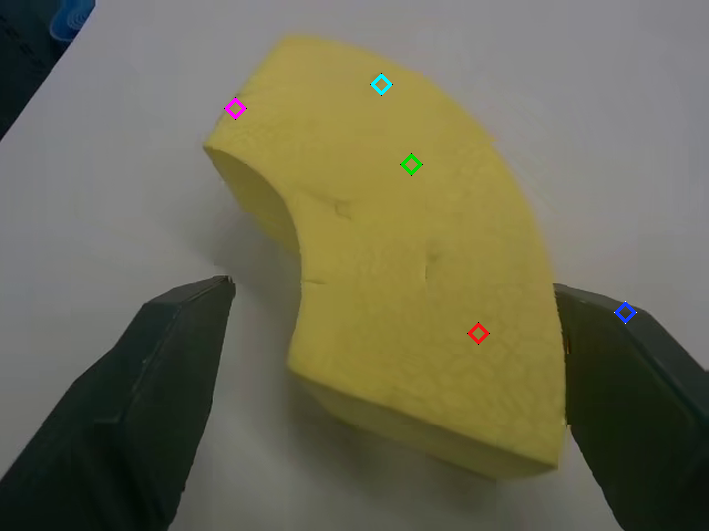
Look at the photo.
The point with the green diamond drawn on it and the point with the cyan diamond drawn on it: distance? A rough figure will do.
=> ~2 centimeters
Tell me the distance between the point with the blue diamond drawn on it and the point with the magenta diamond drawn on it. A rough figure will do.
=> ~9 centimeters
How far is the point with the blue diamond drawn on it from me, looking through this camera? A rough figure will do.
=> ~7 centimeters
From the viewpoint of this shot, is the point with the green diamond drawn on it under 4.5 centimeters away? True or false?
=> false
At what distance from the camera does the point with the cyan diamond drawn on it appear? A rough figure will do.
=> ~10 centimeters
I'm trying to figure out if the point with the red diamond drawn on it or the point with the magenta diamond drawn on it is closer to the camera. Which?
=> the point with the red diamond drawn on it
